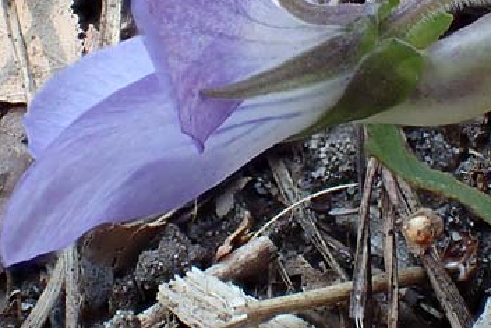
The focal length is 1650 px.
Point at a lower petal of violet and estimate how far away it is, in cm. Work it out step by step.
Pixel: (140, 162)
Opposite edges: (3, 221), (343, 84)
Size in pixels = √((343 − 3)² + (221 − 84)²) = 367 px
Actual size ≈ 1.4 cm
Distance = focal length × actual size ÷ size in pixels = 1650 × 1.4 ÷ 367 = 6.3 cm
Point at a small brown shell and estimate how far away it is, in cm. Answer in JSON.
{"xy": [421, 229], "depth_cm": 8.2}
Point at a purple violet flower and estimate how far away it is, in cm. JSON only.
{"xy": [201, 49], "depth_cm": 6.2}
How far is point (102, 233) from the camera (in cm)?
8.6
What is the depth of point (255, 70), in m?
0.065
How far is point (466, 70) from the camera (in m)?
0.069
